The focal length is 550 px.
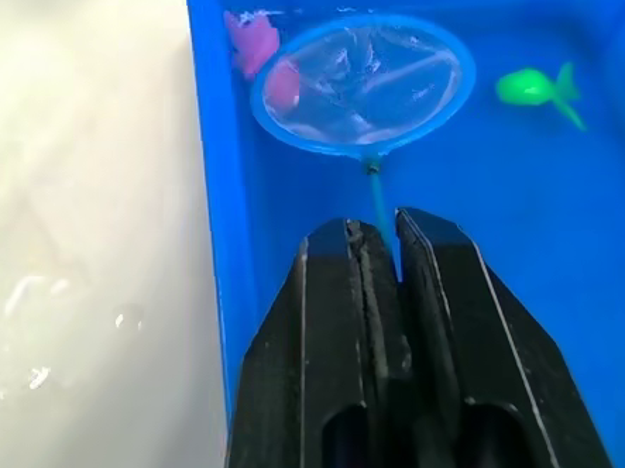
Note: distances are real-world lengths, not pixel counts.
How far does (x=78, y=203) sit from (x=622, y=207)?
229 mm

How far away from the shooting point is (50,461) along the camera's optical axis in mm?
202

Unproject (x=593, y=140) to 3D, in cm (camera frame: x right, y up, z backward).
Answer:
(12.3, 4.1, -23.4)

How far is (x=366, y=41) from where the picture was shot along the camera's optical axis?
0.20 m

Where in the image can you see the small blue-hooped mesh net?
[361,85]

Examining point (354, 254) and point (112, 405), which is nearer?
point (354, 254)

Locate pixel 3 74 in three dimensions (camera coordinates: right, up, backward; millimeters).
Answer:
(-151, 79, -274)

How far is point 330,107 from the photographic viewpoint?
0.617 ft

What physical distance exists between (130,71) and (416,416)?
255mm

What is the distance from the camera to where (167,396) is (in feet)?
0.69

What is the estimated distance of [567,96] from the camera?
0.779 feet

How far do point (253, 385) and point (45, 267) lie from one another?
0.20m

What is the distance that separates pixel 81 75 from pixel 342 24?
147mm

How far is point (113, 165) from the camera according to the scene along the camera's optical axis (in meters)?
0.25

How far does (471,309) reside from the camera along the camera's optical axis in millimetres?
64

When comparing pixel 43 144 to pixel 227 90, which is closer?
pixel 227 90

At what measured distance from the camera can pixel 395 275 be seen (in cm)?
7.4

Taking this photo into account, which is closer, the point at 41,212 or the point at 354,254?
the point at 354,254
